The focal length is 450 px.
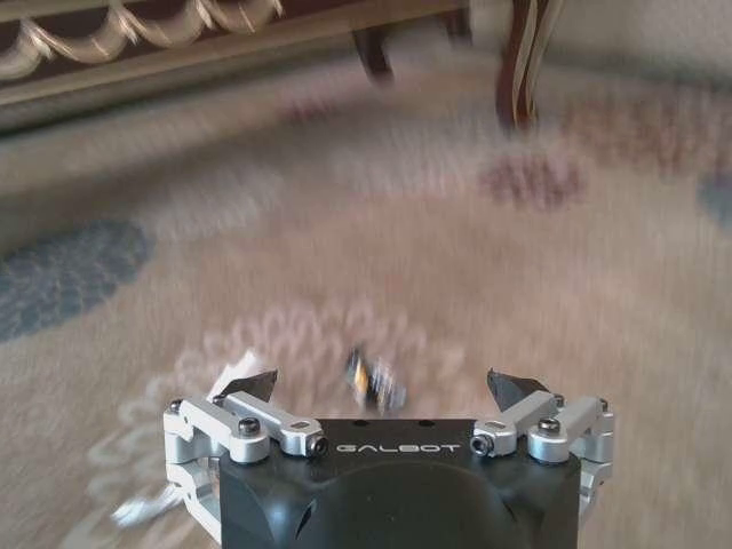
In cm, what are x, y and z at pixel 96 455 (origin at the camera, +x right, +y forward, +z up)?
(-30.3, 51.2, -20.6)

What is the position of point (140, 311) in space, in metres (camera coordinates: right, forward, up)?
(-0.352, 0.716, -0.055)

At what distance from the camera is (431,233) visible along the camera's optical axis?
2.505ft

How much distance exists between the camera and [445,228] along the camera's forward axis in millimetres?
769

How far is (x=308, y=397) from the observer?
0.532 meters

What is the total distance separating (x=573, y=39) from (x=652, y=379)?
1.290 m

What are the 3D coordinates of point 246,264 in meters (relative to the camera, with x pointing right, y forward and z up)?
(-0.195, 0.773, 0.022)

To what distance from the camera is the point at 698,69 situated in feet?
3.678

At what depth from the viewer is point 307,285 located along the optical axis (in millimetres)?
706

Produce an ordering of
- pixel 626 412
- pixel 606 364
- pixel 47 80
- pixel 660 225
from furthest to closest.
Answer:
pixel 660 225
pixel 47 80
pixel 606 364
pixel 626 412

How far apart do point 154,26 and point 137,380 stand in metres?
0.518

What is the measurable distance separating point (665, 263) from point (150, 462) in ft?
2.363

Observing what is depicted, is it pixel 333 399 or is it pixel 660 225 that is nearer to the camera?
pixel 333 399

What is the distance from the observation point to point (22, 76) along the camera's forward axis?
0.626m

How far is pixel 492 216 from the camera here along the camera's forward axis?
778mm

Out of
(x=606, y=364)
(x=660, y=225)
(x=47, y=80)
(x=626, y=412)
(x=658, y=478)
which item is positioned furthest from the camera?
(x=660, y=225)

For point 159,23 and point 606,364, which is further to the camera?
point 159,23

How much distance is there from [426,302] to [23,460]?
0.533 m

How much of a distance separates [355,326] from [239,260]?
28.5cm

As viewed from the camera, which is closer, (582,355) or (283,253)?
(582,355)

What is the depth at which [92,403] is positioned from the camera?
22.78 inches

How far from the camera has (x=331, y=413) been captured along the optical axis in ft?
1.666

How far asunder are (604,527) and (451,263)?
15.81 inches
